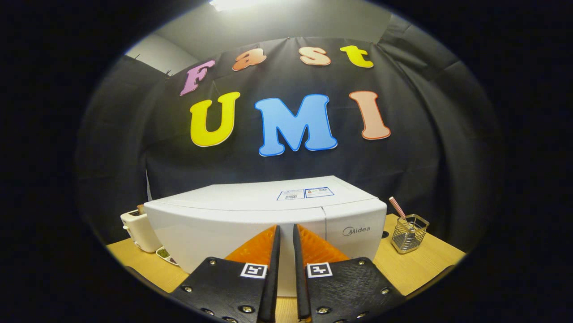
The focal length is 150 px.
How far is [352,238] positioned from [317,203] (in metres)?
0.067

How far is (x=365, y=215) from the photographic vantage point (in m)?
0.131

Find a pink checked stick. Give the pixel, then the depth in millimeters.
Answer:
[396, 207], 298 millimeters

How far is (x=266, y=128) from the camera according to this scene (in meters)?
0.583

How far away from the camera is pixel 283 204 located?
187mm

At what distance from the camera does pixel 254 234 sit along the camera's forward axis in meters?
0.140

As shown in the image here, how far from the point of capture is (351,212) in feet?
0.439

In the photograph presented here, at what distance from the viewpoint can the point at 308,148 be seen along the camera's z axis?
1.861 ft

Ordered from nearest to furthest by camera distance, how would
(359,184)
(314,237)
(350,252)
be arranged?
(314,237) → (350,252) → (359,184)

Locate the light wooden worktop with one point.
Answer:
[416,269]

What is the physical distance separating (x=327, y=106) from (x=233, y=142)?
0.444 meters

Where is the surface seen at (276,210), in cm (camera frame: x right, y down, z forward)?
(-1.6, 5.8, 16.7)

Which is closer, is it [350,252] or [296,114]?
[350,252]

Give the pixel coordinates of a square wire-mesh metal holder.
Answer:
(409, 233)

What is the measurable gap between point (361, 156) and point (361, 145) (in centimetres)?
5.1

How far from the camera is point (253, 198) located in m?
0.231

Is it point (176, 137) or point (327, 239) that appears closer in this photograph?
point (327, 239)

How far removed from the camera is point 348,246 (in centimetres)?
13.3

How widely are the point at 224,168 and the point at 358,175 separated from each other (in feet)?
1.871

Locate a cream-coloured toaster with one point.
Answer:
[137, 229]

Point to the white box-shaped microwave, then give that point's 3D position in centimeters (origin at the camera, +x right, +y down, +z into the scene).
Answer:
[251,215], at (-4.5, 6.3, 15.5)

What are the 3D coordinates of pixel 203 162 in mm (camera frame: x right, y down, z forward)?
(-410, -25, 608)
